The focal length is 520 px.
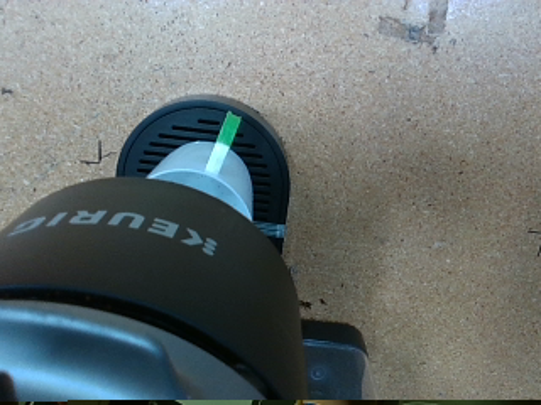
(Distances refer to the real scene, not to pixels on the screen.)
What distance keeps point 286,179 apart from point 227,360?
0.812 ft

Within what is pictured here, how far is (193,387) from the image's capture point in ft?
0.31

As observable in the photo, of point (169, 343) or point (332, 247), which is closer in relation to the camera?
point (169, 343)

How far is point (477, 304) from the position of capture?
1.381 ft

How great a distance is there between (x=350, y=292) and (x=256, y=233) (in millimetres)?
258

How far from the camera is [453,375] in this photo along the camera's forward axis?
1.457ft

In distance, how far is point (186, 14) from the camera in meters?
0.35

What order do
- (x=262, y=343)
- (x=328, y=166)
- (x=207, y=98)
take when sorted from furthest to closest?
(x=328, y=166) → (x=207, y=98) → (x=262, y=343)

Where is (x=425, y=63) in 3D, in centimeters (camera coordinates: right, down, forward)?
(10.0, -9.5, 35.7)

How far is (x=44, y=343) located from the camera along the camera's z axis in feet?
0.26

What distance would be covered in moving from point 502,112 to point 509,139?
2.1 cm

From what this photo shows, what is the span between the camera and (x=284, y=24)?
0.35 m

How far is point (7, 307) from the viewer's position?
81 mm

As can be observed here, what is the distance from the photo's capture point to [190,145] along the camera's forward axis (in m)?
0.33

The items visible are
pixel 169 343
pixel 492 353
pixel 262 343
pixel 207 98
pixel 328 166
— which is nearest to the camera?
pixel 169 343

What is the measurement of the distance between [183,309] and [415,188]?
0.30 meters

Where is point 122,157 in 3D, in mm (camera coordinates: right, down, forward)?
(-105, -29, 348)

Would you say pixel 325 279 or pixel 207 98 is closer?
pixel 207 98

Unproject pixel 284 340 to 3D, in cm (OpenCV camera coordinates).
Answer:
(0.2, 3.8, 14.3)

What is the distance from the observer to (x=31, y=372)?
79 mm

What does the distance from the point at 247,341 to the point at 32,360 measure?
52 mm

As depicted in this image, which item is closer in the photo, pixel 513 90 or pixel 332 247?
pixel 513 90

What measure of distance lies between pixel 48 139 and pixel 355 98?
22.2 cm
